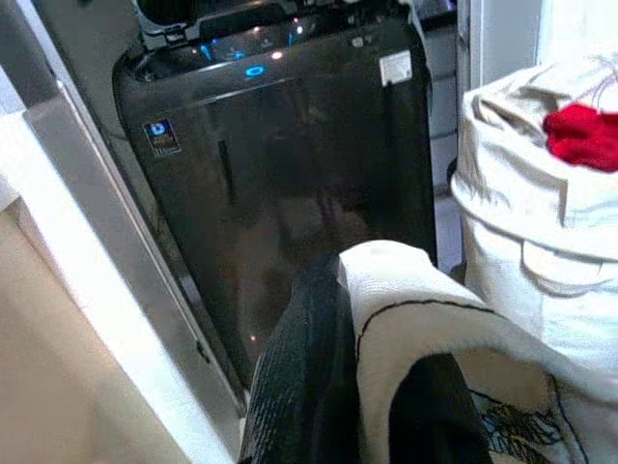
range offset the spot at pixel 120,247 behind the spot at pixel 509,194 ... 19.2cm.
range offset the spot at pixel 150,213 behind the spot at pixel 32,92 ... 20.1cm.
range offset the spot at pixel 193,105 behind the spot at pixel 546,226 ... 24.6cm.
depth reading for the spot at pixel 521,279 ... 40.6cm.
